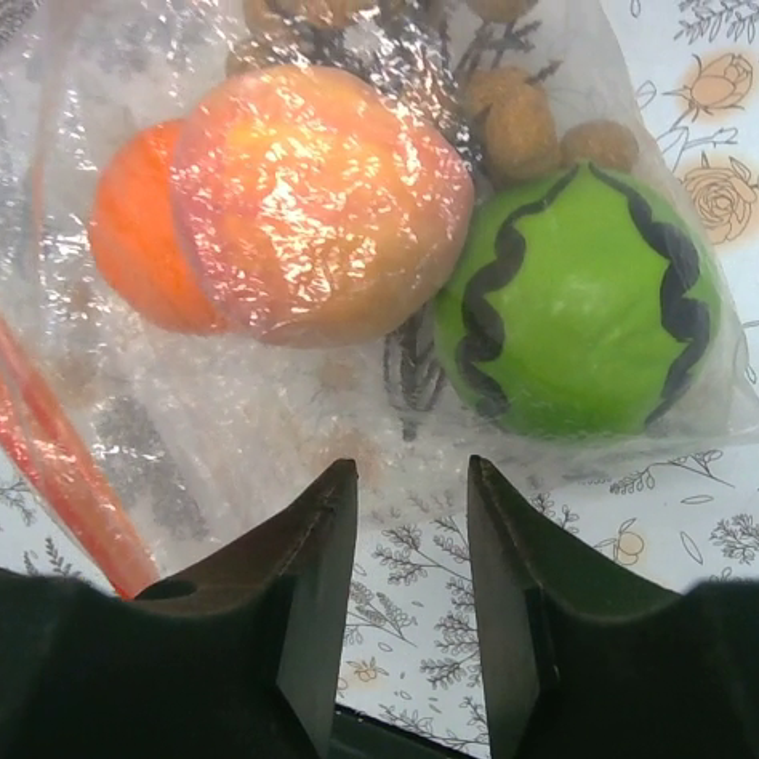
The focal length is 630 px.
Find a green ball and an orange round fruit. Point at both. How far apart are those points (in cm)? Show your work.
Green ball: pixel (578, 305), depth ~ 15.4 cm
Orange round fruit: pixel (325, 200), depth ~ 14.1 cm
Difference in the image plane ~ 6.4 cm
Depth difference = 15.4 - 14.1 = 1.3 cm
Total distance = sqrt(difference in the image plane**2 + depth difference**2) = sqrt(6.4**2 + 1.3**2) = 6.5 cm
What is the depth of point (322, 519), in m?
0.10
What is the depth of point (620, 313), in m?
0.15
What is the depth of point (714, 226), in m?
0.21
